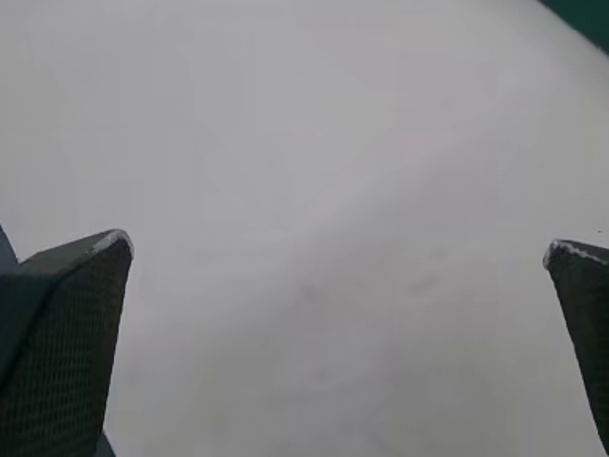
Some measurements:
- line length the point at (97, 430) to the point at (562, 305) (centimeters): 7.5
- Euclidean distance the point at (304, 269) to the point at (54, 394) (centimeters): 12.3
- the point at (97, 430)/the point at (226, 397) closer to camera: point at (97, 430)
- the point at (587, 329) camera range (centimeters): 9.4
